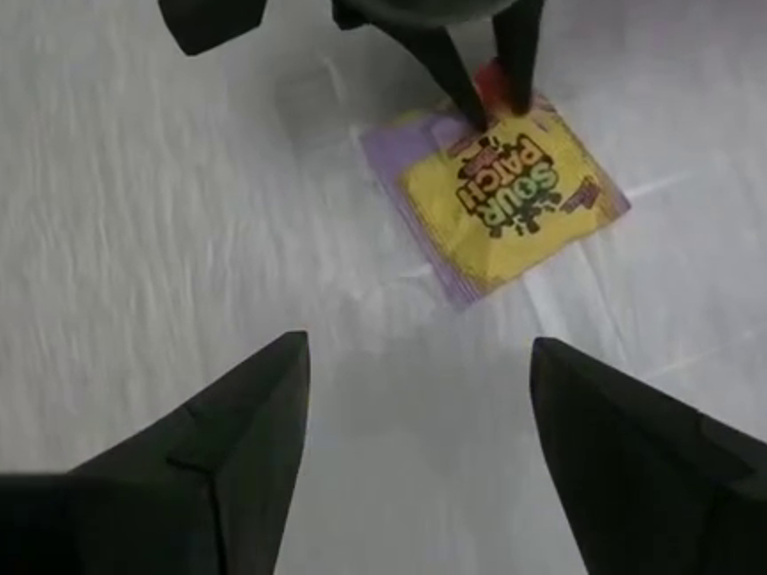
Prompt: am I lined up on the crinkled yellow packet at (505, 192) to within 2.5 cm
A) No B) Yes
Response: A

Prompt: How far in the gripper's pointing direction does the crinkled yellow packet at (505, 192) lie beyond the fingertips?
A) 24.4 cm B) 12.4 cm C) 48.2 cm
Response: B

